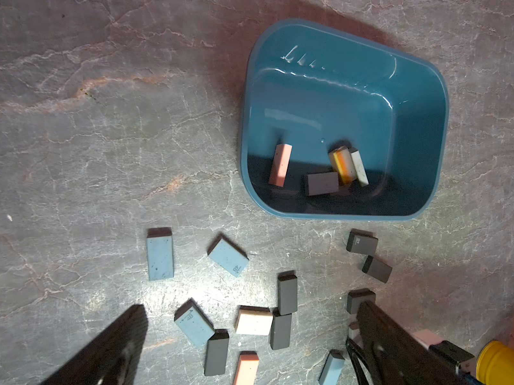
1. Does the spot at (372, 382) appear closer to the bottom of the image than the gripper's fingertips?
Yes
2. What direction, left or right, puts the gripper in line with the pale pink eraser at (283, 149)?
Right
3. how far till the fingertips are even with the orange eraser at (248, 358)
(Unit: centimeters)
9.3 cm
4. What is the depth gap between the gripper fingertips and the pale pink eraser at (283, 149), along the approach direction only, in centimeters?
16.8 cm
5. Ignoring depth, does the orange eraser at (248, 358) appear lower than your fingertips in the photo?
Yes
